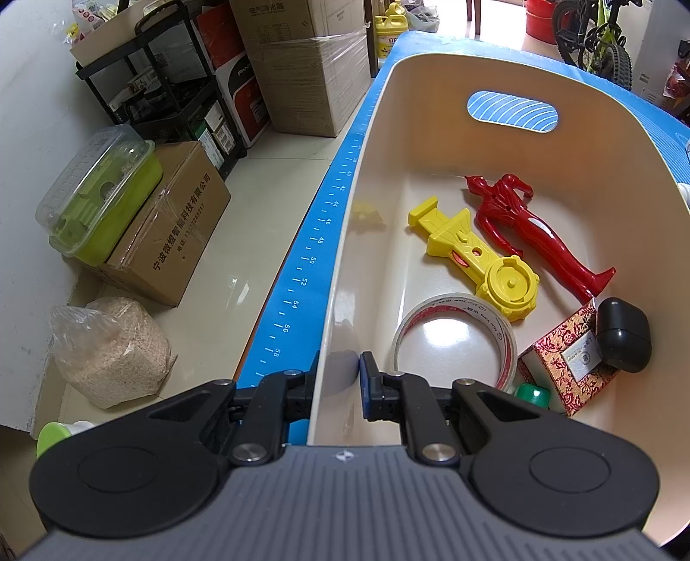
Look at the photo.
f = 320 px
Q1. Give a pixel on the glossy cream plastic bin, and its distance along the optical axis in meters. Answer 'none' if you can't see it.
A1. (x=539, y=78), 0.173m

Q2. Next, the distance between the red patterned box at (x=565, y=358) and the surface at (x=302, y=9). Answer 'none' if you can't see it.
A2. 0.852m.

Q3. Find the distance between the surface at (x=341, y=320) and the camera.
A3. 0.111m.

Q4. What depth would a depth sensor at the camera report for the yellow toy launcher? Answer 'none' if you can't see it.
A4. 0.206m.

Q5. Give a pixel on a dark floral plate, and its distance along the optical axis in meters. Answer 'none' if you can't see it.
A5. none

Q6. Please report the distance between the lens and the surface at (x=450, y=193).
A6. 0.252m.

